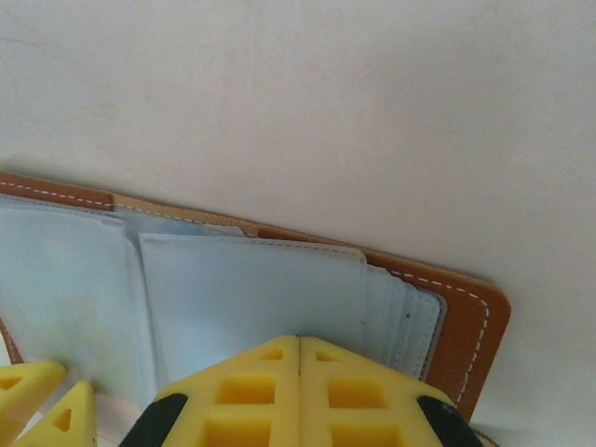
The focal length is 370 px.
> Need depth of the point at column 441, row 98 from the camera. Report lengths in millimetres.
Around 71 millimetres
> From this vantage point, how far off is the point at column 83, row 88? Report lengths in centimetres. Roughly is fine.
Around 10 centimetres
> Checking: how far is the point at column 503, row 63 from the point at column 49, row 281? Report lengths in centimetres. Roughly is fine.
Around 13 centimetres
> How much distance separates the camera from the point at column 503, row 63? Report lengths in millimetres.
Around 66 millimetres
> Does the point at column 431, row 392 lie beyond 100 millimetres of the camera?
No
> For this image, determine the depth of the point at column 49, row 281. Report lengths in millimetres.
Around 115 millimetres
